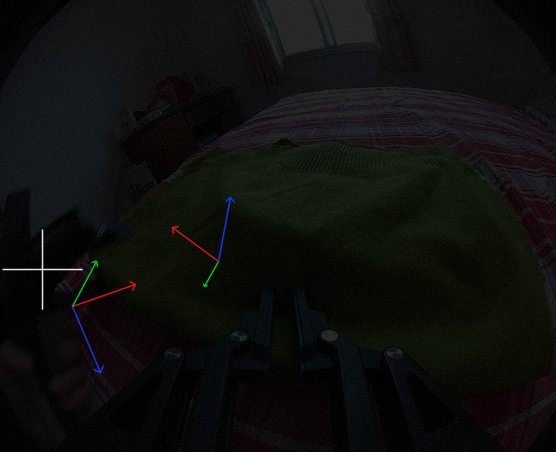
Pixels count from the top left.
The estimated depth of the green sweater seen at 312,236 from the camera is 4.7 inches.
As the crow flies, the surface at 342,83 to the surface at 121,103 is 81.7 inches.
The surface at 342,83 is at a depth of 61.1 inches.
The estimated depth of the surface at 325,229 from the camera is 4.8 inches.
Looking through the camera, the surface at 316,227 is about 4.9 inches away.
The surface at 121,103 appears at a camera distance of 49.0 inches.
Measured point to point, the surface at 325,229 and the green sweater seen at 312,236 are 0.4 inches apart.
